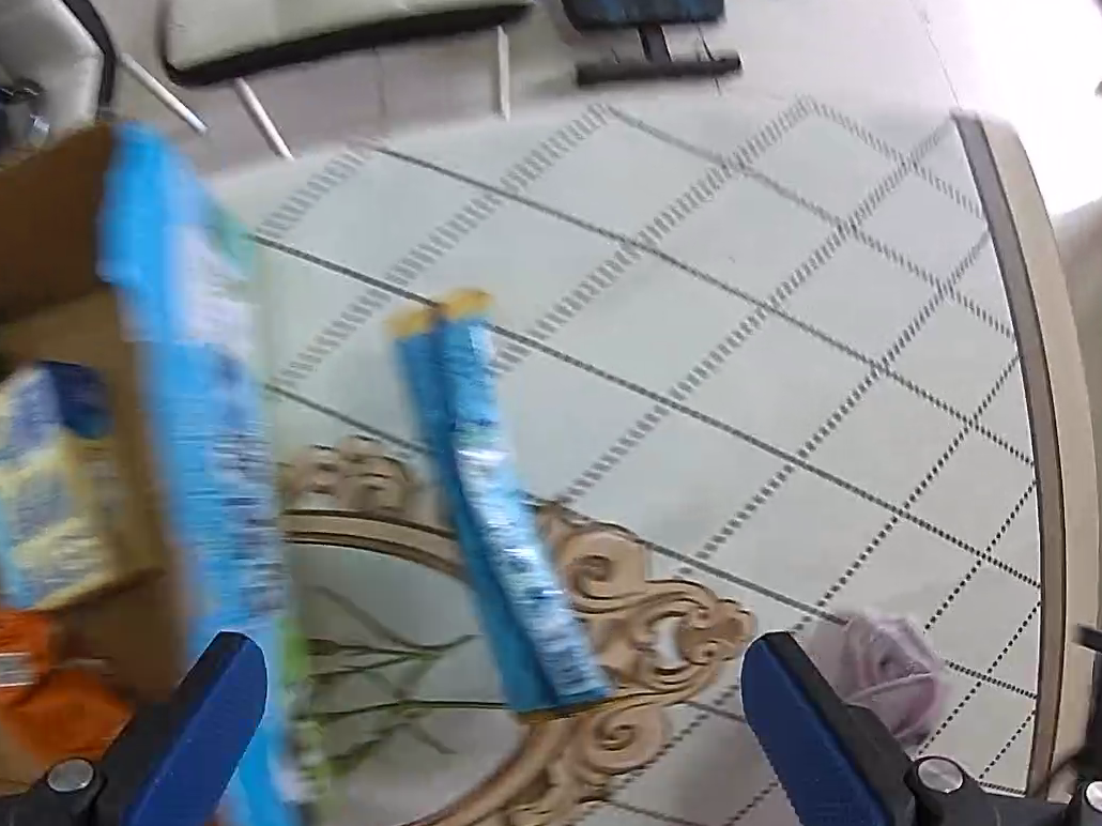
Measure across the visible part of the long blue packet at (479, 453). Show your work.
True span ≈ 16.5 cm
Endpoints: (433, 306), (562, 713)
Span in pixels = √((562 - 433)² + (713 - 306)²) = 427 px
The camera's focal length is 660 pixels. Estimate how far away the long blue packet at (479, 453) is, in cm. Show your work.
Depth = focal length × true span / span in pixels = 660 × 16.5 / 427 = 25.5 cm
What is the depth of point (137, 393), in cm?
24.9
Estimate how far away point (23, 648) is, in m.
0.199
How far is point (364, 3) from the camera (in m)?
0.560
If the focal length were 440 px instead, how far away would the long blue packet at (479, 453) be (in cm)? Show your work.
Depth = focal length × true span / span in pixels = 440 × 16.5 / 427 = 17.0 cm
